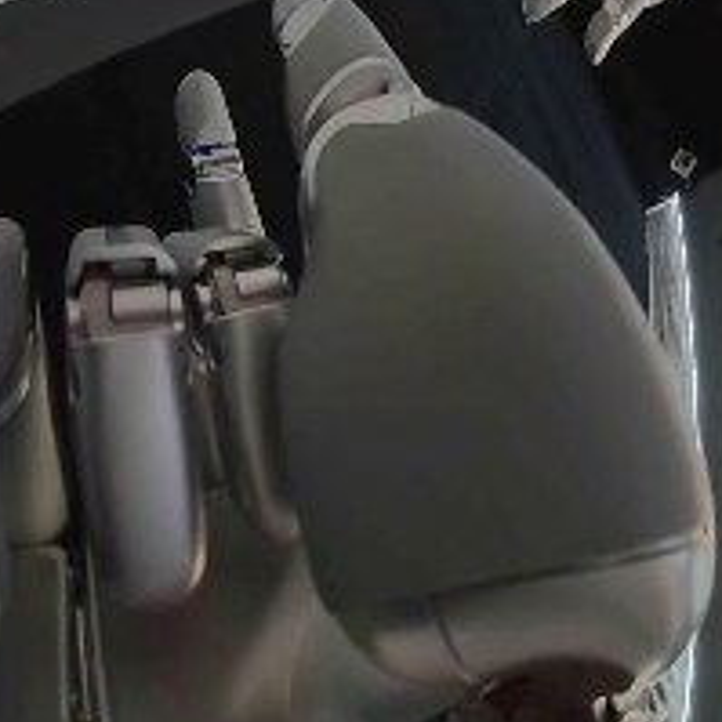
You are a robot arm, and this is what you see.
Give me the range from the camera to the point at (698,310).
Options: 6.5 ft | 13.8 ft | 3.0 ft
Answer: 6.5 ft
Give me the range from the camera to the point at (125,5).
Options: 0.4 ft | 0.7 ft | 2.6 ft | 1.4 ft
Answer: 0.7 ft
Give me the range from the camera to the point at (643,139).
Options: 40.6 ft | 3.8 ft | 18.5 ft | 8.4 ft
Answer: 8.4 ft
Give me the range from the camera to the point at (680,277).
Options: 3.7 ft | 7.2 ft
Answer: 7.2 ft
